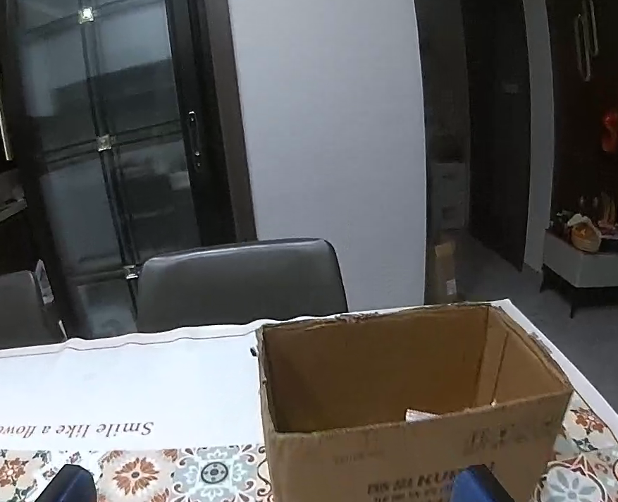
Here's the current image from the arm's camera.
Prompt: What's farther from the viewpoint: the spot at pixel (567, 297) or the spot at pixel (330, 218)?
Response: spot at pixel (567, 297)

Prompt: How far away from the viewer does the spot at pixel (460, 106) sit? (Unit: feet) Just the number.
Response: 11.1

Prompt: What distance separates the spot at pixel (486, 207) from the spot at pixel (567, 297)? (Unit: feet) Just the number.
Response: 3.7

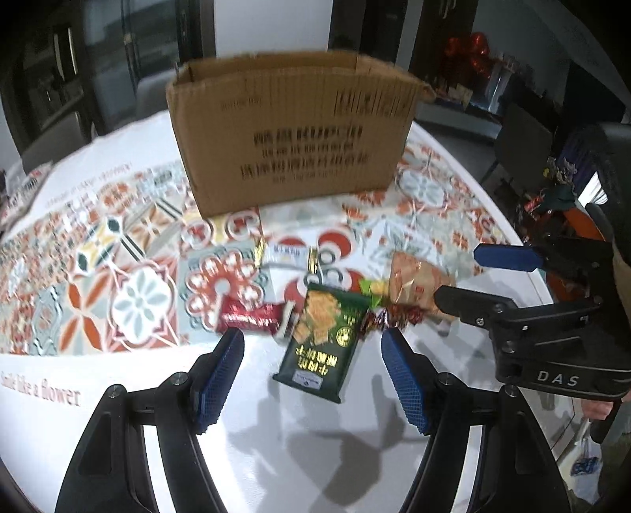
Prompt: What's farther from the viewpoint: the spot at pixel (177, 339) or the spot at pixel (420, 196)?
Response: spot at pixel (420, 196)

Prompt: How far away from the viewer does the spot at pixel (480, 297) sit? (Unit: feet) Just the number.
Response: 0.4

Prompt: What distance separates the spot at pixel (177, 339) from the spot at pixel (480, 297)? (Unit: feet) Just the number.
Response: 0.7

